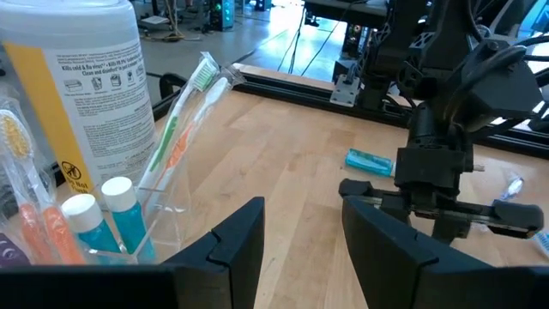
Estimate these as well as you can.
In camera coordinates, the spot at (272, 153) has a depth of 17.6 in.
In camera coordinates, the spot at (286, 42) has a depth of 163.5 in.
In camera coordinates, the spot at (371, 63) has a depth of 20.5 in.
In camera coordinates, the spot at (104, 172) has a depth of 11.5 in.
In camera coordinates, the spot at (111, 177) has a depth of 11.7 in.
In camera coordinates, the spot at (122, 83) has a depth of 10.1 in.
